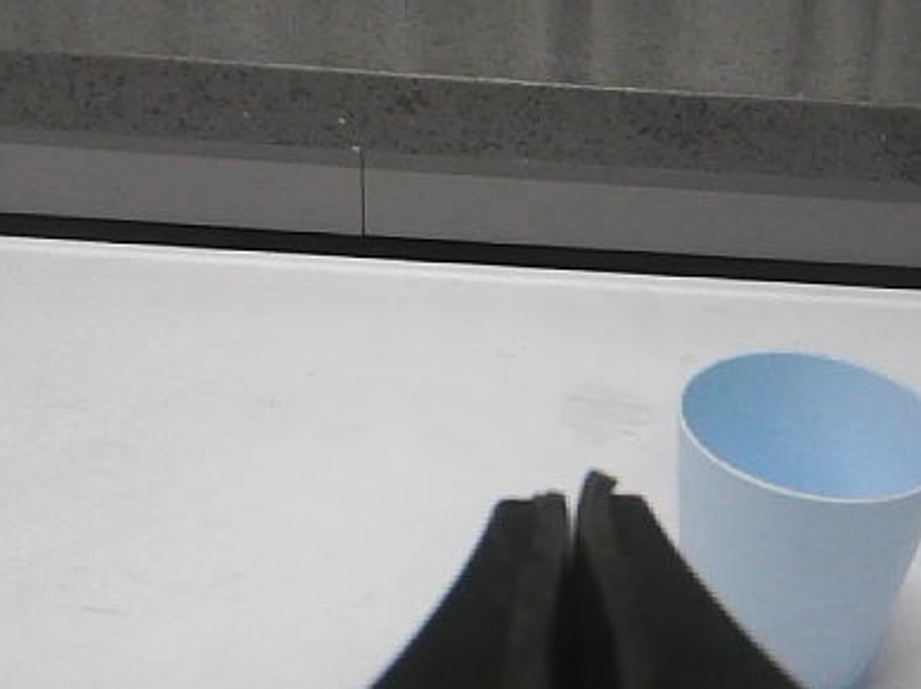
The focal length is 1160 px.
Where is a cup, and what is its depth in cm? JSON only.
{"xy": [815, 462], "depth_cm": 36.7}
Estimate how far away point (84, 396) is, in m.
0.458
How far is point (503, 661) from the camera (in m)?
0.084
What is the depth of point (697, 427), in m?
0.345
